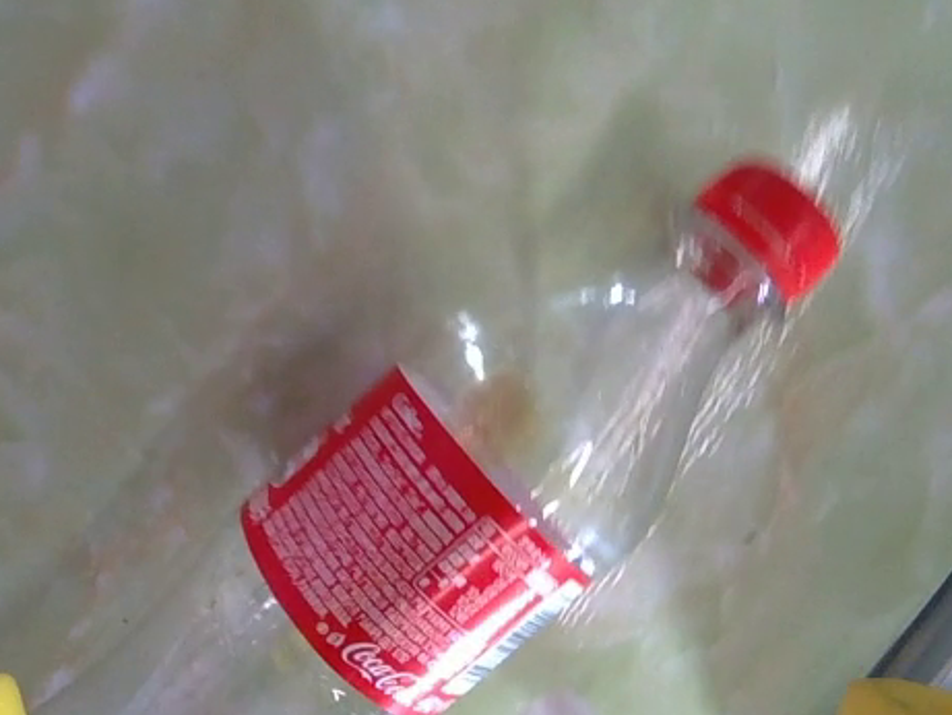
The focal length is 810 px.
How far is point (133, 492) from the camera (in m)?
0.203
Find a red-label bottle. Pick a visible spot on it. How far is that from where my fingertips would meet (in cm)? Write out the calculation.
Where the fingertips would meet: pixel (426, 666), depth ≈ 9.5 cm
Red-label bottle: pixel (414, 544), depth ≈ 14.7 cm
Forward = object depth − fingertip depth = 14.7 − 9.5 = 5.2 cm
Right of the fingertips ≈ -0.2 cm
Down from the fingertips ≈ -0.6 cm
Straight-line distance = √(forward² + right² + down²) = √(5.2² + (-0.2)² + (-0.6)²) = 5.2 cm
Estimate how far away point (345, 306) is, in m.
0.197
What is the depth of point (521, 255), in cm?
19.7
